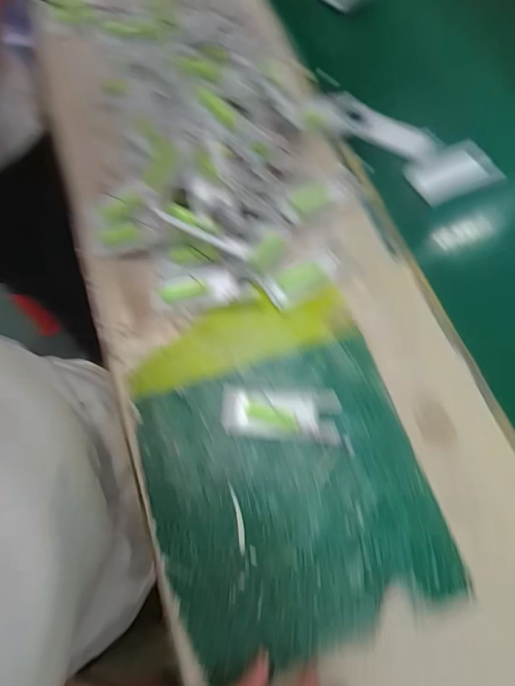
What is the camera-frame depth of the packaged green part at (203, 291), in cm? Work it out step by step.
Opposite edges: (156, 295), (239, 285)
Actual size parallel to the image plane ≈ 8.8 cm
Apparent size = √((239 − 156)² + (295 − 285)²) = 84 px
Focal length ≈ 390 px
Depth = focal length × actual size / apparent size = 390 × 8.8 / 84 = 40.9 cm
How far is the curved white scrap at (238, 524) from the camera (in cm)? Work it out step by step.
Opposite edges: (230, 484), (243, 556)
Actual size parallel to the image plane ≈ 6.5 cm
Apparent size = √((243 − 230)² + (556 − 484)²) = 73 px
Depth = focal length × actual size / apparent size = 390 × 6.5 / 73 = 34.7 cm
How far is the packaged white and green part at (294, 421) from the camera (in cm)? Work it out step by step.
Opposite edges: (220, 421), (349, 442)
Actual size parallel to the image plane ≈ 12.4 cm
Apparent size = √((349 − 220)² + (442 − 421)²) = 131 px
Depth = focal length × actual size / apparent size = 390 × 12.4 / 131 = 36.9 cm
